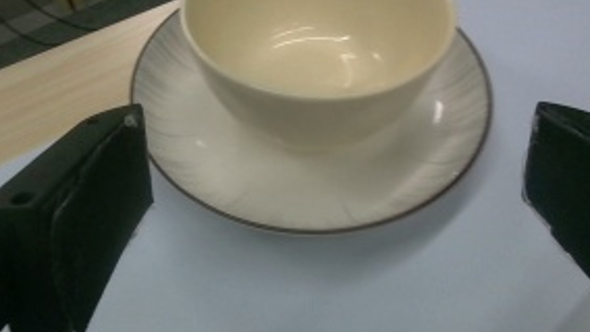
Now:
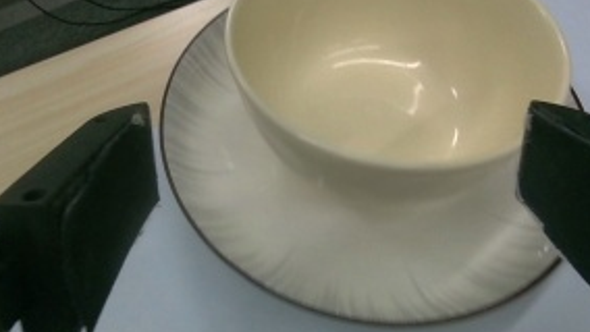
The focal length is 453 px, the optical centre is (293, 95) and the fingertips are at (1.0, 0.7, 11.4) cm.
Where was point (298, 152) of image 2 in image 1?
[252, 105]
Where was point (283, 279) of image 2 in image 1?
[239, 208]
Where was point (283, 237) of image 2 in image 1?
[241, 181]
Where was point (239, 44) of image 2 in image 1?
[193, 22]
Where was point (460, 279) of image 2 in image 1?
[382, 204]
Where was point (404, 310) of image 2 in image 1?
[331, 224]
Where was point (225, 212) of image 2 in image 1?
[191, 164]
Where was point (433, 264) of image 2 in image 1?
[361, 195]
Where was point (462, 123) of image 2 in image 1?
[385, 82]
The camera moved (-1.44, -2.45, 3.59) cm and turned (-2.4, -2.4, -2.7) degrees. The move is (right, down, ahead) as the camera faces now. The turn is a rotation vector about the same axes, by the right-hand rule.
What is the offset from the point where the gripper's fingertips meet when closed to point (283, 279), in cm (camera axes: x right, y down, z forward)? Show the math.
In image 1: (239, 208)
Lens distortion: small
Without the rotation = (239, 208) rotated by (2.4, 2.4, 2.7) degrees = (254, 185)
Shift in y = 185 - 279 = -94 px
Pixels from centre = 185 - 95 = 90 px
Depth = (focal length · move down - pixels from centre · move ahead) / shift = (453 · (-2.45) - 90 · 3.59) / (-94) = (-1109.85 - 323.1) / (-94) = -1432.95 / (-94) = 15.2 cm
Right of the camera = (x - centre x) · depth / focal length = (283 - 293) · 15.2 / 453 = -0.3 cm
Down from the camera = (y - centre y) · depth / focal length = (279 - 95) · 15.2 / 453 = 6.2 cm
Offset = (right, down, depth) - fingertips = (-0.3, 6.2, 15.2) - (1.0, 0.7, 11.4) = (-1.3, 5.5, 3.8) cm
Between the fingers? no
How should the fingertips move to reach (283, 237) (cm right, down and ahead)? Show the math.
In image 1: (241, 181)
Lens distortion: small
Without the rotation = (241, 181) rotated by (2.4, 2.4, 2.7) degrees = (257, 159)
Shift in y = 159 - 237 = -78 px
Pixels from centre = 159 - 95 = 64 px
Depth = (focal length · move down - pixels from centre · move ahead) / shift = (453 · (-2.45) - 64 · 3.59) / (-78) = (-1109.85 - 229.76) / (-78) = -1339.61 / (-78) = 17.2 cm
Right of the camera = (x - centre x) · depth / focal length = (283 - 293) · 17.2 / 453 = -0.4 cm
Down from the camera = (y - centre y) · depth / focal length = (237 - 95) · 17.2 / 453 = 5.4 cm
Offset = (right, down, depth) - fingertips = (-0.4, 5.4, 17.2) - (1.0, 0.7, 11.4) = (-1.4, 4.7, 5.8) cm
Between the fingers? no
